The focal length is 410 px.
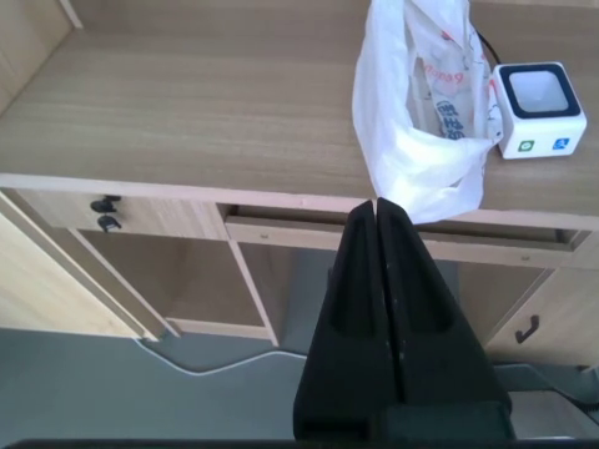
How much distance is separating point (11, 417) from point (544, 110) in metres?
1.396

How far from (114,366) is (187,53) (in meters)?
0.903

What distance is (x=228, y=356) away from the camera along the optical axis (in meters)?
1.171

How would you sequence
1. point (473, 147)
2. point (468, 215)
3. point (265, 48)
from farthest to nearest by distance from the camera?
1. point (265, 48)
2. point (468, 215)
3. point (473, 147)

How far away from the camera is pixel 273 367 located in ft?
3.743

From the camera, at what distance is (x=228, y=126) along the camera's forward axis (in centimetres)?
58.6

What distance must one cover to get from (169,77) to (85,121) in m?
0.139

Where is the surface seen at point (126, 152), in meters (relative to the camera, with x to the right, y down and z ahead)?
(-0.230, -0.096, 0.568)

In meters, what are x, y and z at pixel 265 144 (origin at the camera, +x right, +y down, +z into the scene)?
(-0.046, -0.110, 0.564)

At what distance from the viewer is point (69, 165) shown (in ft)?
1.849

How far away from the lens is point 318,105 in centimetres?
60.5

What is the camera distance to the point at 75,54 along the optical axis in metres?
0.708

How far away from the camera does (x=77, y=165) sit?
1.844 feet

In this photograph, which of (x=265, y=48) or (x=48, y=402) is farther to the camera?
(x=48, y=402)

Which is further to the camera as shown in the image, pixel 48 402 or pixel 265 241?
pixel 48 402

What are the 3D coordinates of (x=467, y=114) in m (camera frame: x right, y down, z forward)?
(0.230, -0.152, 0.546)

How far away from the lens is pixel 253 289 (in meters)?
0.853

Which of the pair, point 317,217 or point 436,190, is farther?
point 317,217

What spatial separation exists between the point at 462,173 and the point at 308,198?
0.612 feet

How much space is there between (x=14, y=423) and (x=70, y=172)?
3.017 feet

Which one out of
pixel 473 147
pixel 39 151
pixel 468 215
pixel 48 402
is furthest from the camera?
pixel 48 402

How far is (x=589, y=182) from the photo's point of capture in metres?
0.497

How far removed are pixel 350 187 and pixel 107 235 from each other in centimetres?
54.8
